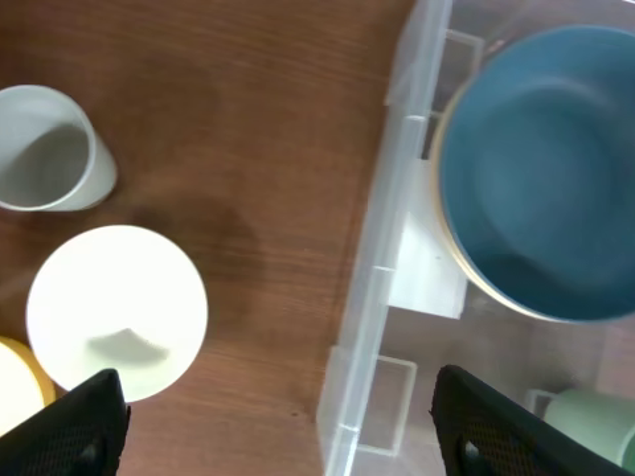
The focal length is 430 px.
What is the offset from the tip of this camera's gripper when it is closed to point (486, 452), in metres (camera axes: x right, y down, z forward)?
(0.038, 0.004, -0.017)

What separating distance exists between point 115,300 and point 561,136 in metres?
0.375

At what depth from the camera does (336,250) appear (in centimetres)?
35.6

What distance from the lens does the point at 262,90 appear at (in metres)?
0.355

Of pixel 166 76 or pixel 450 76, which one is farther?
pixel 450 76

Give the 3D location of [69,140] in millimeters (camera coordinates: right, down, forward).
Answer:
(-192, -75, 317)

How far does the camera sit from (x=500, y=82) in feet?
1.080

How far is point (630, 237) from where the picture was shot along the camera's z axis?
1.128 feet

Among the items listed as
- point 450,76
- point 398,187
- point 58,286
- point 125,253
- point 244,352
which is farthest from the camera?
point 450,76

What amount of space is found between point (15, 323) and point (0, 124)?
152mm

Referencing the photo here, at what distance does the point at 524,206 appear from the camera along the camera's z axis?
0.355 meters

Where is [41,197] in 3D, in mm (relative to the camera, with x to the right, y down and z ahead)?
(-206, -30, 304)

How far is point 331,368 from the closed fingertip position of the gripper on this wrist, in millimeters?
264

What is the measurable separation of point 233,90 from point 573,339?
1.169 feet

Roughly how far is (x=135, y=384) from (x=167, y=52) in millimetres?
262

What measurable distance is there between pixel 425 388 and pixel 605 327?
0.168 meters

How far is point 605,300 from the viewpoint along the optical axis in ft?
1.072

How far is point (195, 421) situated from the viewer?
33.0 centimetres

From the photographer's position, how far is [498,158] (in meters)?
0.352

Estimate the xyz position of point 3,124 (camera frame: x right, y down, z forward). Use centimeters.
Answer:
(-20.5, -7.4, 26.3)

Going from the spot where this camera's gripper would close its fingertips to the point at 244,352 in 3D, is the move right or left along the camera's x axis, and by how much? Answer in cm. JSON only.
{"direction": "left", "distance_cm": 5.1}

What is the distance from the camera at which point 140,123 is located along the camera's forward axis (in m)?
0.338

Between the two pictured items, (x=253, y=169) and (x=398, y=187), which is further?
(x=253, y=169)

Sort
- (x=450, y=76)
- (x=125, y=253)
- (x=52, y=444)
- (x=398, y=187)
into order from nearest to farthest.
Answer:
(x=52, y=444), (x=398, y=187), (x=125, y=253), (x=450, y=76)

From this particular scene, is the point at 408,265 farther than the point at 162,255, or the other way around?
the point at 408,265

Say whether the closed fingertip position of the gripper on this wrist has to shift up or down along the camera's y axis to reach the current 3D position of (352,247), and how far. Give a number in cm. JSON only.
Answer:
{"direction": "up", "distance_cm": 2.6}

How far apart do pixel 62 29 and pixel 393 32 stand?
0.276 meters
